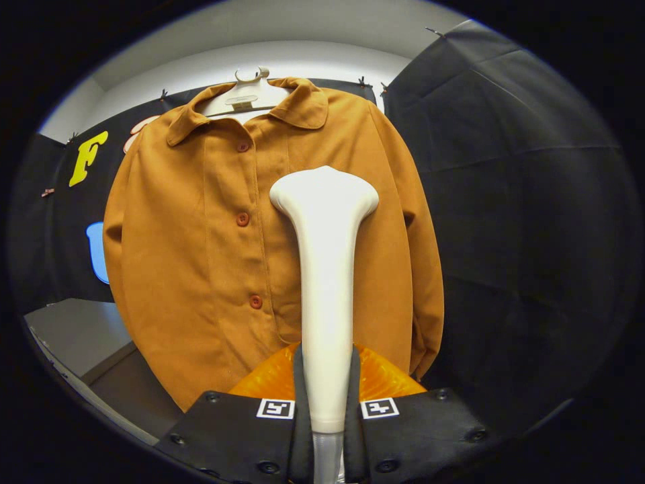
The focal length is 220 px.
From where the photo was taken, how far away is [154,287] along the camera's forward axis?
207mm

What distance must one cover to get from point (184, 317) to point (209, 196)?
16.8cm

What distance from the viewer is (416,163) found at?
80.4 centimetres

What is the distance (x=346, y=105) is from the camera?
284 millimetres

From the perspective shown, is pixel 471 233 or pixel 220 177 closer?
pixel 220 177

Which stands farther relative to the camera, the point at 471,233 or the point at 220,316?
the point at 471,233

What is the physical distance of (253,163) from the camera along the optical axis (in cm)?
24.1

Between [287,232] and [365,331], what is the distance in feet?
0.541

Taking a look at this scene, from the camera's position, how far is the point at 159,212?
221 mm

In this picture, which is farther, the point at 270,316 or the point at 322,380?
the point at 270,316

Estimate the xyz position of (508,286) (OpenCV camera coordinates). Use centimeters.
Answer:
(48.0, 12.6, 40.7)

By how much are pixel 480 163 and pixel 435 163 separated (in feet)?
0.749

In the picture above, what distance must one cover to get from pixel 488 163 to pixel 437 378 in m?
0.862

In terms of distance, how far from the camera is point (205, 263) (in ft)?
0.741

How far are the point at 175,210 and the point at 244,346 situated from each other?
206mm

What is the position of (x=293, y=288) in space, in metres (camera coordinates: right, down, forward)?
(-0.032, 0.059, 0.236)

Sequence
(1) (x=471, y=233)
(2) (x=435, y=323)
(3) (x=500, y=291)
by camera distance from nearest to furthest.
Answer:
(2) (x=435, y=323), (3) (x=500, y=291), (1) (x=471, y=233)

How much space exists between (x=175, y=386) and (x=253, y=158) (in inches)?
13.65

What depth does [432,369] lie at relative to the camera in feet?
2.085

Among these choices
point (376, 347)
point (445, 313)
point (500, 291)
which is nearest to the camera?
point (376, 347)

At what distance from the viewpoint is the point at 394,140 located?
28.9 cm

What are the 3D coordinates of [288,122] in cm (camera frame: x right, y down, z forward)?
(-4.5, -18.0, 24.7)

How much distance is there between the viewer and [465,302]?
55.5cm
